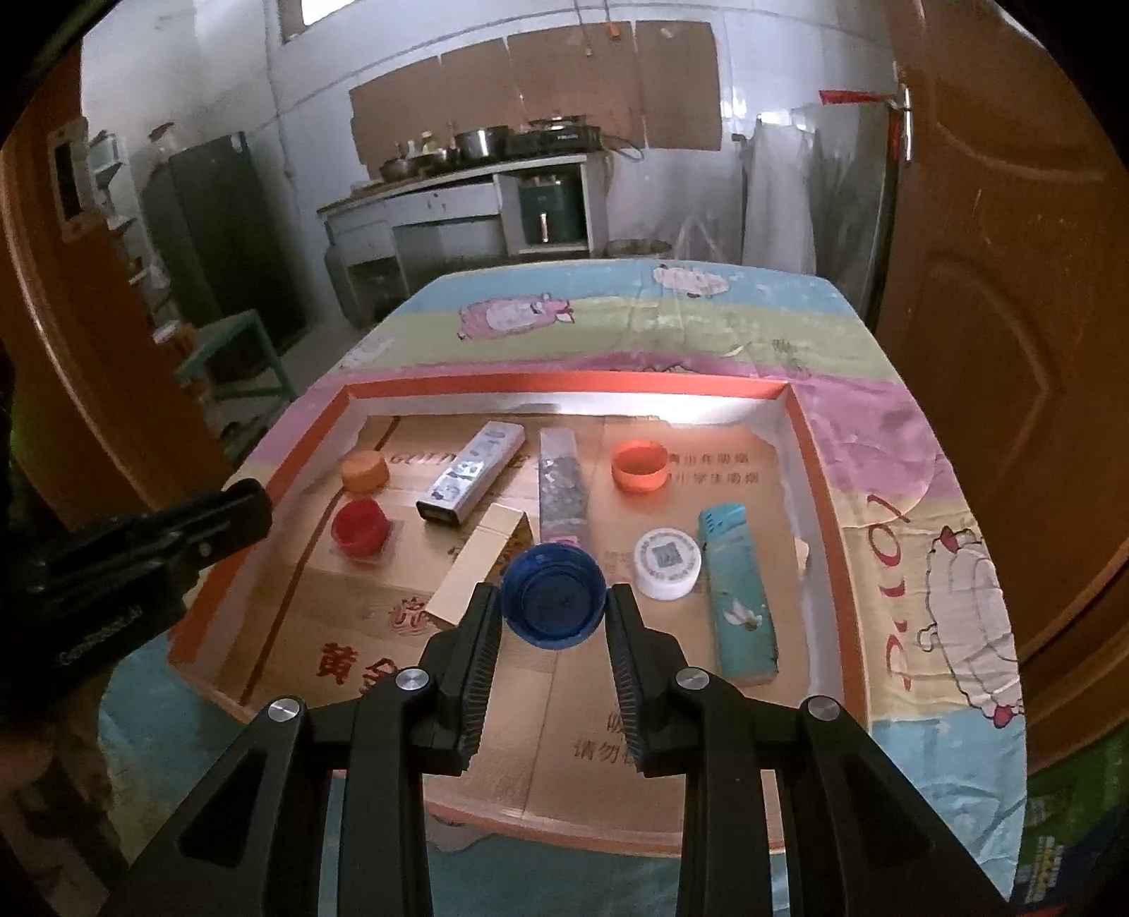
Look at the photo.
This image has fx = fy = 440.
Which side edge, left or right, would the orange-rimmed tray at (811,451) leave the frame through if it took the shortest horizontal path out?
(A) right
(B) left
(A) right
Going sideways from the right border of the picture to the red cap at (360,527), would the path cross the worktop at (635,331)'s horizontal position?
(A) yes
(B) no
(A) yes
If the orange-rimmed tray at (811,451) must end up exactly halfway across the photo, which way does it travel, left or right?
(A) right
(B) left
(B) left
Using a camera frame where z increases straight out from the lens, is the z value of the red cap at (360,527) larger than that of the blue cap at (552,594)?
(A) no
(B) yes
(B) yes
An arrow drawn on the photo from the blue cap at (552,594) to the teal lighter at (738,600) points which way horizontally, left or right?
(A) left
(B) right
(B) right
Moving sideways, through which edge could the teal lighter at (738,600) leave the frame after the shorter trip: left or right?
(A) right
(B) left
(A) right
